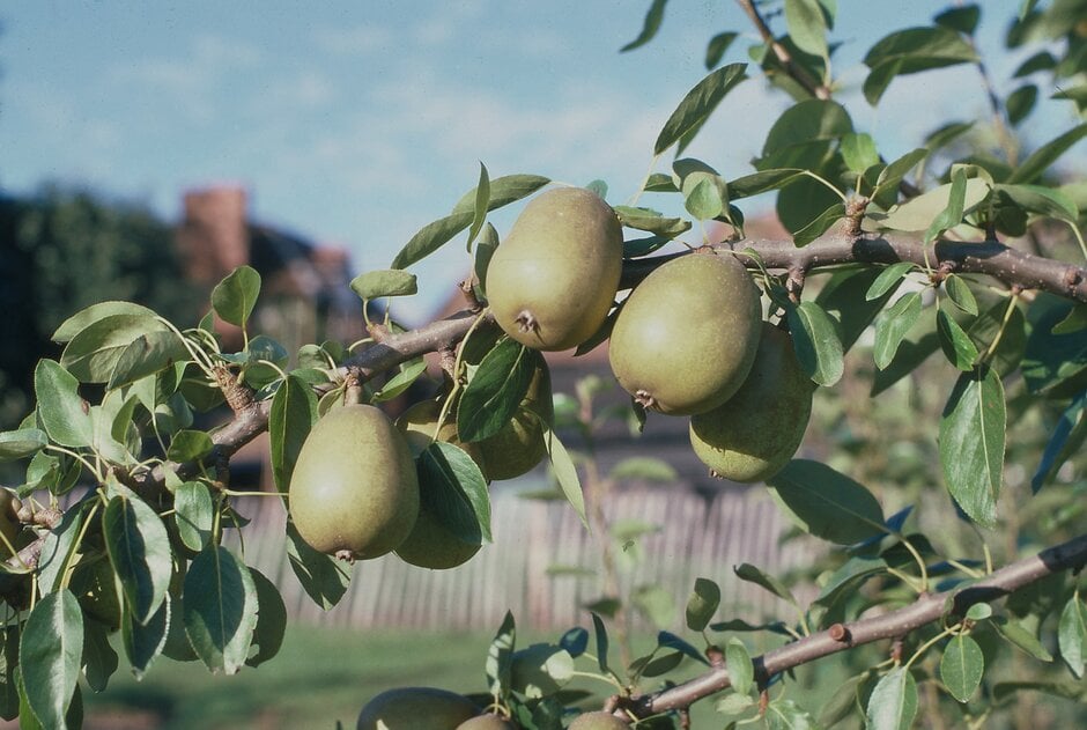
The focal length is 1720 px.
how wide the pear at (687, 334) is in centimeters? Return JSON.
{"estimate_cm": 6.4}
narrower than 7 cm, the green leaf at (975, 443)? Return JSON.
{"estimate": true}
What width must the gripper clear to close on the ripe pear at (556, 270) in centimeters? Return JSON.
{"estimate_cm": 5.7}
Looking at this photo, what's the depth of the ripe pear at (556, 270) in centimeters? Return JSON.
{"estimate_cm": 77.0}
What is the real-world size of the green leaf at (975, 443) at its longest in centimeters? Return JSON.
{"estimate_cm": 7.7}
